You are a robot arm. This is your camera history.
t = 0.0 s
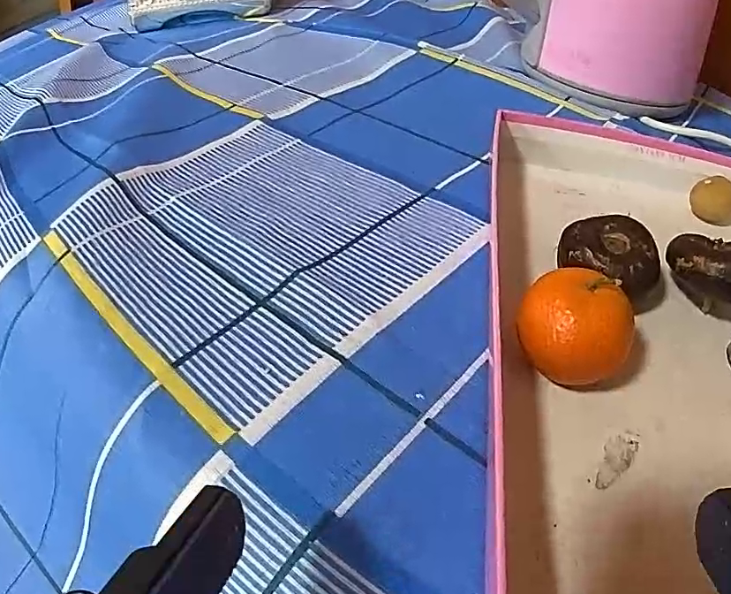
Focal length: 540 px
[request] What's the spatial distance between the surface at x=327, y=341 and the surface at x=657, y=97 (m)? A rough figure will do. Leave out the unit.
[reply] 0.31
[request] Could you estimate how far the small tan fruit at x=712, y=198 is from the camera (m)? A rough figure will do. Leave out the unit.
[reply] 0.24
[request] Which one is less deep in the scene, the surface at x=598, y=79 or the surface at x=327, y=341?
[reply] surface at x=327, y=341
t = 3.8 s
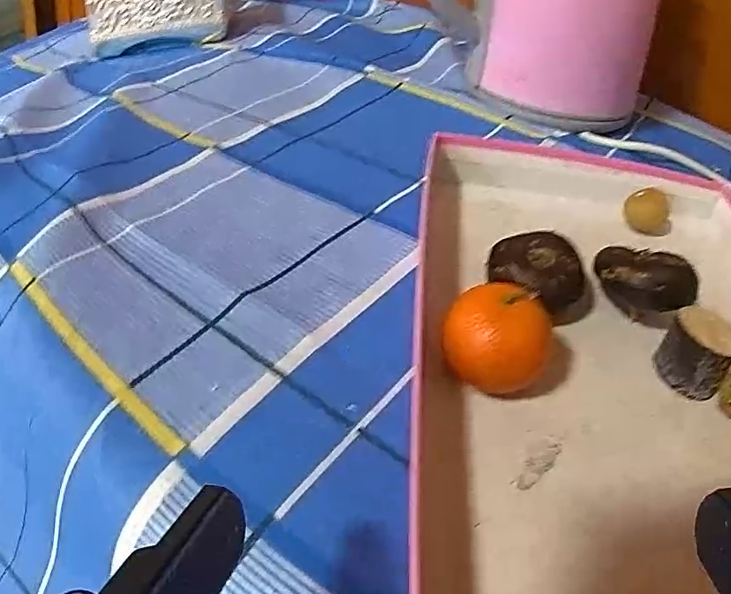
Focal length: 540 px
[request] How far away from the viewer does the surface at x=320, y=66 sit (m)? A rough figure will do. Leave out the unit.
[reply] 0.46
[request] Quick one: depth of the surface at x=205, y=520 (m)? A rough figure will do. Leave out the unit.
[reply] 0.10
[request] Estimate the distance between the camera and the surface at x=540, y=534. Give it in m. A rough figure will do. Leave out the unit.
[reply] 0.15
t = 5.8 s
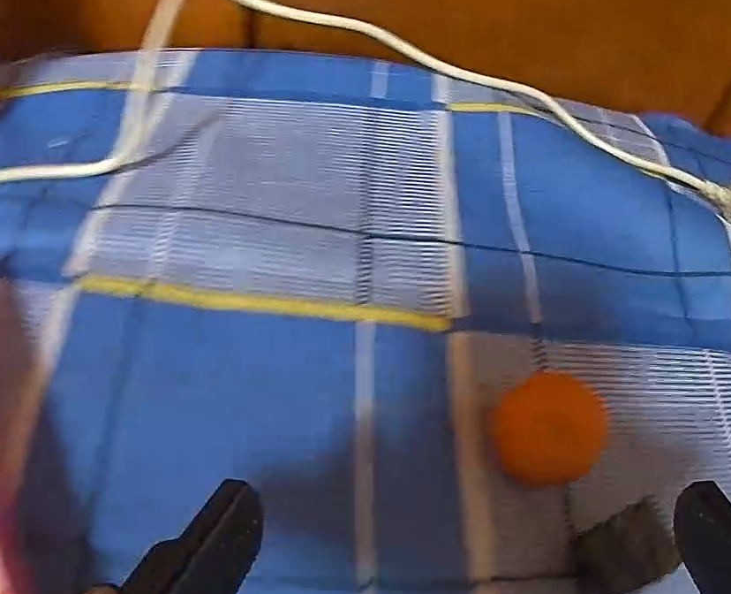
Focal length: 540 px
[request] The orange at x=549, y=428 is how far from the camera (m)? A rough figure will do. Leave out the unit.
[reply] 0.17
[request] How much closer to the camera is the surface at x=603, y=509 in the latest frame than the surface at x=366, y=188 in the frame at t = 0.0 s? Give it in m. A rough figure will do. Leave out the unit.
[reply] 0.09
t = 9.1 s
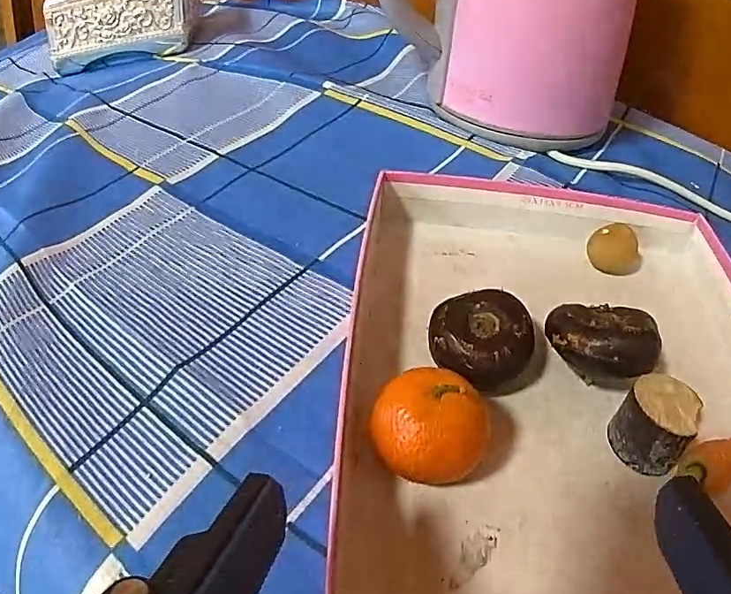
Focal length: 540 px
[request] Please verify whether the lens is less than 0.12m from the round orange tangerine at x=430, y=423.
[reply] no
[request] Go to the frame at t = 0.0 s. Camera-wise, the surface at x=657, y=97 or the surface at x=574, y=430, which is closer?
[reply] surface at x=574, y=430
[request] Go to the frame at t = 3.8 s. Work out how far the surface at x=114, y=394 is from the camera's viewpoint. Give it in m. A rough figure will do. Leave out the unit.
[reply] 0.19
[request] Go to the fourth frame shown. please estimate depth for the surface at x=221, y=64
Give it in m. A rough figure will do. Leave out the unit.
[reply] 0.49
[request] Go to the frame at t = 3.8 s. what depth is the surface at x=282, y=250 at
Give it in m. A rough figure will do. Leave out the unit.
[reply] 0.26
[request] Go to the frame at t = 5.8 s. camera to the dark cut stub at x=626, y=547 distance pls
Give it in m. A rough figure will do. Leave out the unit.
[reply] 0.15
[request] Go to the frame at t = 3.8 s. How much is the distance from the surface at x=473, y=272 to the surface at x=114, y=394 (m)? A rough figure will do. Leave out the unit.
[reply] 0.17
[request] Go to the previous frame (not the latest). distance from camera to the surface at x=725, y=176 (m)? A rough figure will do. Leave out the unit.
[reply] 0.35
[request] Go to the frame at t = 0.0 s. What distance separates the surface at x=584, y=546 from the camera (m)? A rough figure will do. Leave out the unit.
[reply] 0.13
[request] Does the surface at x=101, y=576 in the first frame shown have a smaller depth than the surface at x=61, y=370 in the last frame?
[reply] yes
